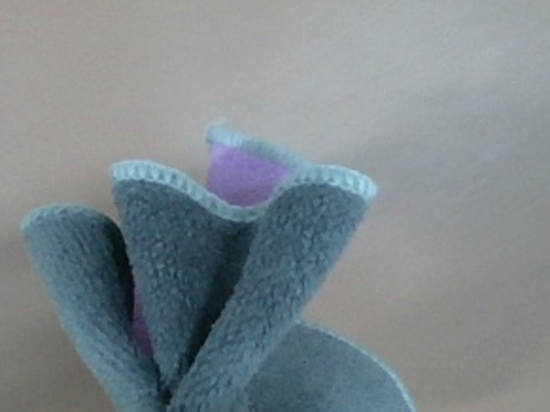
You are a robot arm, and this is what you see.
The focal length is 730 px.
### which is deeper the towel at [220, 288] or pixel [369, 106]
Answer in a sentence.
That would be pixel [369, 106].

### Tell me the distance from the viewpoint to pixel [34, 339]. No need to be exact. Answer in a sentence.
Its depth is about 38 centimeters.

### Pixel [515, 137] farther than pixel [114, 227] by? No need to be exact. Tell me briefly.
21 centimeters behind.

